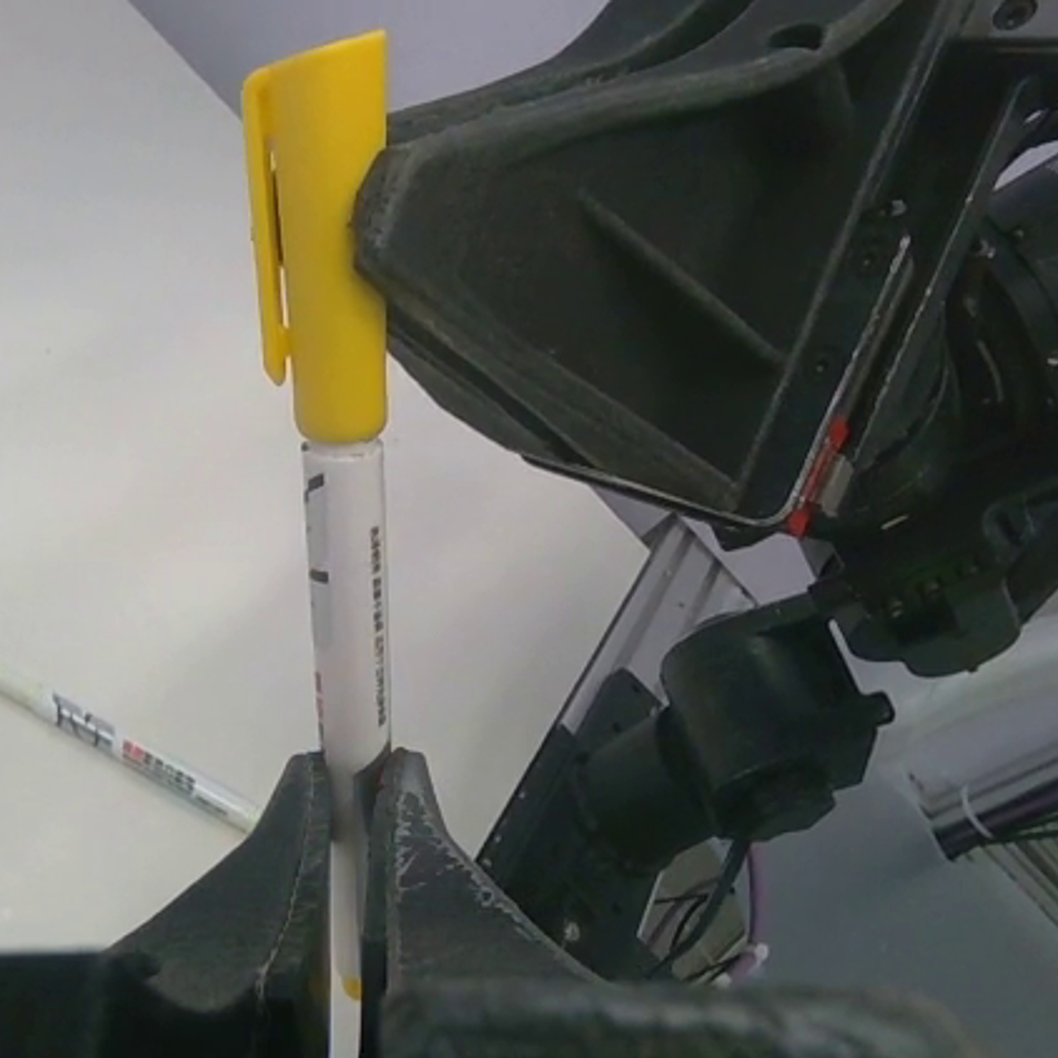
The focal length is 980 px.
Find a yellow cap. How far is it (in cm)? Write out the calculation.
Location: (312, 106)
Opposite edges: (314, 51), (314, 439)
Span in the image = 439 − 51 = 388 px
Real span ≈ 4.0 cm
Depth = focal length × real span ÷ span in the image = 980 × 4.0 ÷ 388 = 10.1 cm
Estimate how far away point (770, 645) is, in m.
0.397
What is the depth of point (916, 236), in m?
0.157
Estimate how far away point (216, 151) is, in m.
0.620
